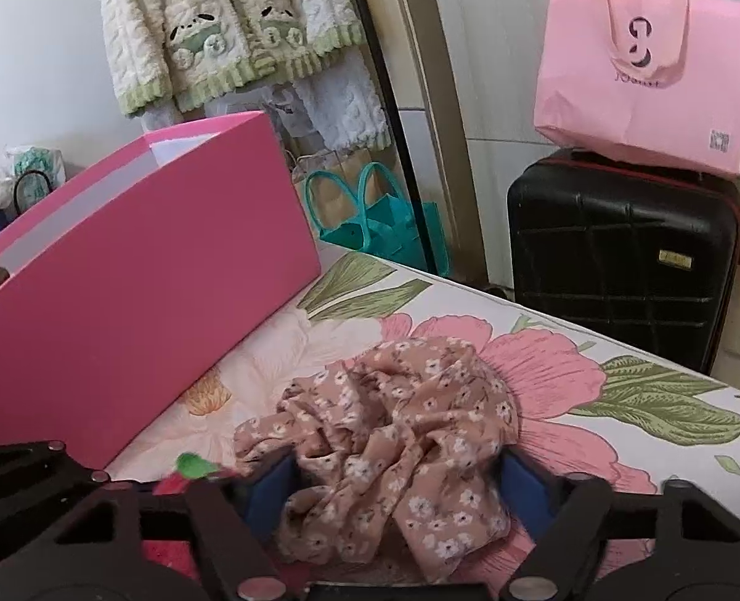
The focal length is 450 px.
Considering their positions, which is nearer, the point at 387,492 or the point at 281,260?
the point at 387,492

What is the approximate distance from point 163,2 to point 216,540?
3.309 ft

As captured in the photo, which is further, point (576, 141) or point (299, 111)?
point (299, 111)

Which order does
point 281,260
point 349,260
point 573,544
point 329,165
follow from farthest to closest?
point 329,165 > point 349,260 > point 281,260 > point 573,544

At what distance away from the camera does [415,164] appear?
3.873 feet

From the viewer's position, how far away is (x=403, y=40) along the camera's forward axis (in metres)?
0.955

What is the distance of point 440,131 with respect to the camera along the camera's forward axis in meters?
1.084

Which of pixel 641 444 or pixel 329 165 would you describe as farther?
pixel 329 165

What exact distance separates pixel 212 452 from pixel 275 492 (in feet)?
0.321

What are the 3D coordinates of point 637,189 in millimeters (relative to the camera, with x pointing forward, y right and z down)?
(529, 354, -159)

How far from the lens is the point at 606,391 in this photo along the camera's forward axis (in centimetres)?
15.8

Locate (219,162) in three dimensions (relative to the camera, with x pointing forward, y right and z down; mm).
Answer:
(217, -77, -71)

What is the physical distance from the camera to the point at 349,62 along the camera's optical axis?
1.018 meters

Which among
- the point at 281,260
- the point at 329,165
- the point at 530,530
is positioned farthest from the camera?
the point at 329,165

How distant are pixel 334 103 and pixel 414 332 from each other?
3.331ft

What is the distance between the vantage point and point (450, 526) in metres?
0.106

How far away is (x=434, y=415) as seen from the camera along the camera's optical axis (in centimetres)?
12.9

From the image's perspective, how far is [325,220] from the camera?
1.073m

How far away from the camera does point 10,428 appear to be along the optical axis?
6.26 inches

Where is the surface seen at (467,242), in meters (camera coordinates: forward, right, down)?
(1.168, 0.250, -0.153)

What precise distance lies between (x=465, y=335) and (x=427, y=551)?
117mm

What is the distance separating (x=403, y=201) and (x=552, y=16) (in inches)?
21.53

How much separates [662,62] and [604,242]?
0.271 metres
